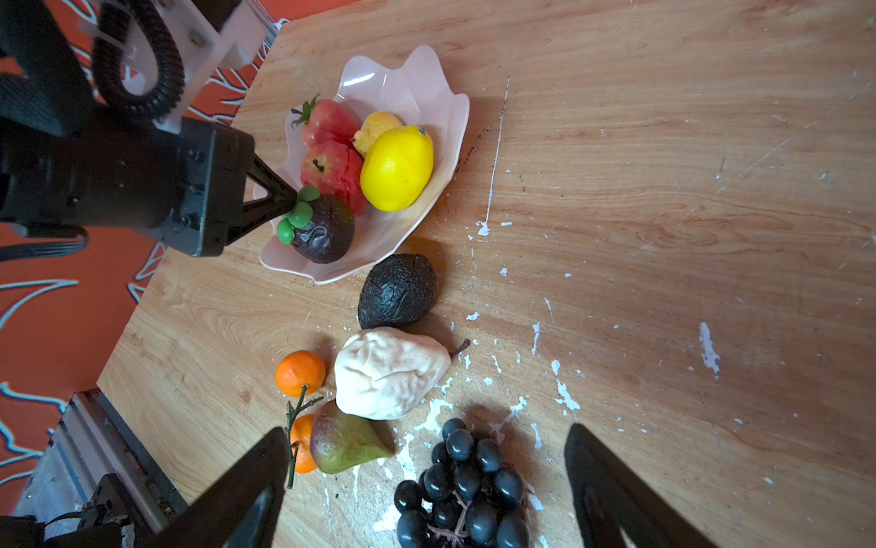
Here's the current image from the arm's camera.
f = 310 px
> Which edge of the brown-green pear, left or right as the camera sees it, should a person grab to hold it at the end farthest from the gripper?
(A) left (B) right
(A)
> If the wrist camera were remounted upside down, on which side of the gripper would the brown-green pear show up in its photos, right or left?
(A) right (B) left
(A)
